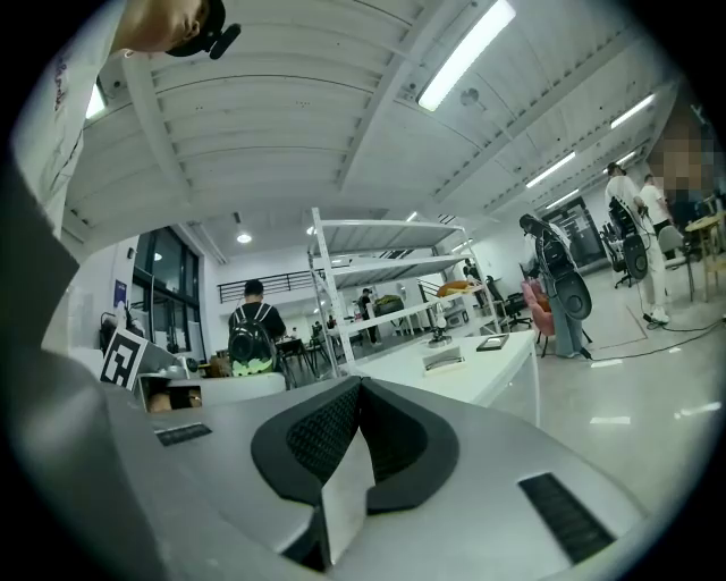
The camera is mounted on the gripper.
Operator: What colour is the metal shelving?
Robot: The metal shelving is white.
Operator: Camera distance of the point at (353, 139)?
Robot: The depth is 1.53m.
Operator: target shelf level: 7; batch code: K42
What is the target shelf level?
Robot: The target shelf level is 7.
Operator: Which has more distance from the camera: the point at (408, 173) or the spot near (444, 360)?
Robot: The point at (408, 173) is further.
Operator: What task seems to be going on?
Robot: Unclear; the gripper faces a room with people standing around.
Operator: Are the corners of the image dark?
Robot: Yes, the fisheye lens leaves the corners dark.
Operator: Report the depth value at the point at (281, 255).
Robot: 6.58m or so.
